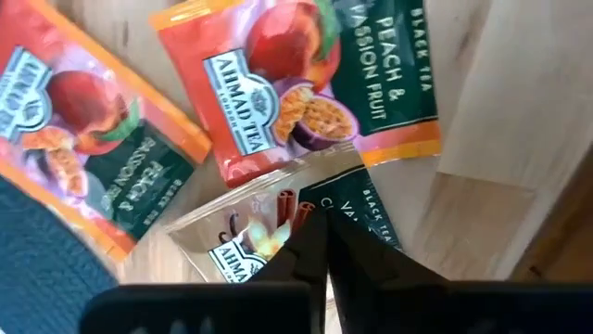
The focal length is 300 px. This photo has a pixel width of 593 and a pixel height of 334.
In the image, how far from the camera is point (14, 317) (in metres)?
0.151

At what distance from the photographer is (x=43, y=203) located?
0.123 metres

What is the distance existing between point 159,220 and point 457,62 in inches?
4.95

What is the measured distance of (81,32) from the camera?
0.098 meters

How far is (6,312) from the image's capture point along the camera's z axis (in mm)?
150

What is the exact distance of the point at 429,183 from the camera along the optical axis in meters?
0.113

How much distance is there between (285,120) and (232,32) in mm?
33

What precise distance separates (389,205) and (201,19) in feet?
0.306

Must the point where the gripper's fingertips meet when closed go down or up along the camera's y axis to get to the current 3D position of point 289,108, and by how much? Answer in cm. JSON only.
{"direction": "up", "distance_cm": 3.9}

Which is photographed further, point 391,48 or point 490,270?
point 490,270

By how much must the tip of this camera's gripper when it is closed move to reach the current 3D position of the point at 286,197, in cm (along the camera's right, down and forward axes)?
(-1.5, -0.8, 0.6)

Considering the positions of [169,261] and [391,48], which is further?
[169,261]

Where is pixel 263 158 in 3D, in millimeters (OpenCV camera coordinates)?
(-13, -4, 112)

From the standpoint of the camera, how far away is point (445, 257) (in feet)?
0.406

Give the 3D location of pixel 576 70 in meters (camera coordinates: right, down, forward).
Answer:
(0.091, -0.032, 0.098)

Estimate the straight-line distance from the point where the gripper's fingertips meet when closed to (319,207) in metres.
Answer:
0.007

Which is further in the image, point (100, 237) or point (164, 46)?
point (100, 237)

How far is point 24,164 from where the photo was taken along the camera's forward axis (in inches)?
4.59

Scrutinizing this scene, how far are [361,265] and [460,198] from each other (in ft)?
0.229

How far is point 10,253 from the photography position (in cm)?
13.6

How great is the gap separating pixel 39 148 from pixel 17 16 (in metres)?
0.046

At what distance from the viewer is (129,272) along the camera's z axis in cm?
13.6

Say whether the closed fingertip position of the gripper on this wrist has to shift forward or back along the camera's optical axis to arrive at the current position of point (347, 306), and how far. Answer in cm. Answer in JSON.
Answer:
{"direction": "back", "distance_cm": 3.2}

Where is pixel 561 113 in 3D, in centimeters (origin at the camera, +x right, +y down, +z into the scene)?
(9.1, -1.9, 10.3)

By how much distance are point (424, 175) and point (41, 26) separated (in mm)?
141
